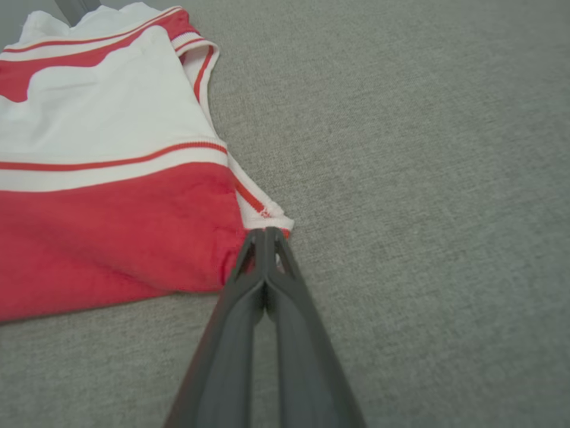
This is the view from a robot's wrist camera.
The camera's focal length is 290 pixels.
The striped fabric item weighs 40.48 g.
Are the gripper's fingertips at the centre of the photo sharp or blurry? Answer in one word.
Blurry

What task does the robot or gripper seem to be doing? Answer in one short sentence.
It seems to be handling a piece of cloth, perhaps to fold or move it.

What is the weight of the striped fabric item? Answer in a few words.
40.48 g

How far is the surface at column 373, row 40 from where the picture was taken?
In this image, the depth of the surface at column 373, row 40 is roughly 0.178 meters.

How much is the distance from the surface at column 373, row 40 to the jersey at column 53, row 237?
Taking depth into account, the surface at column 373, row 40 and the jersey at column 53, row 237 are 0.198 meters apart.

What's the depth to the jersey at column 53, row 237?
From where the picture was taken, the jersey at column 53, row 237 is about 0.111 meters away.

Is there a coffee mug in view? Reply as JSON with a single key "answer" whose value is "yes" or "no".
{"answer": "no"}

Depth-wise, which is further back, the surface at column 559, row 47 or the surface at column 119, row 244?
Seen from the camera, of the surface at column 559, row 47 and the surface at column 119, row 244 the further one is the surface at column 559, row 47.

